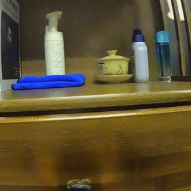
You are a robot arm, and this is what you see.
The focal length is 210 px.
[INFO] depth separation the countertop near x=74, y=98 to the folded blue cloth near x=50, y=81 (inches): 7.8
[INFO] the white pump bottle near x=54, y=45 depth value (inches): 17.0
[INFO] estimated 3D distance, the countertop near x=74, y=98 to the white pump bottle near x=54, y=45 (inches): 10.9
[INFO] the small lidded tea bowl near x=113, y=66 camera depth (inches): 17.2
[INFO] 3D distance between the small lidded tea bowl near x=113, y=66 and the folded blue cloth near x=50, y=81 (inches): 5.4
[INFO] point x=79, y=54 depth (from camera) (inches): 21.5
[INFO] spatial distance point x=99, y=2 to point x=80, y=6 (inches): 2.3
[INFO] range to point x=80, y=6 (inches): 20.9
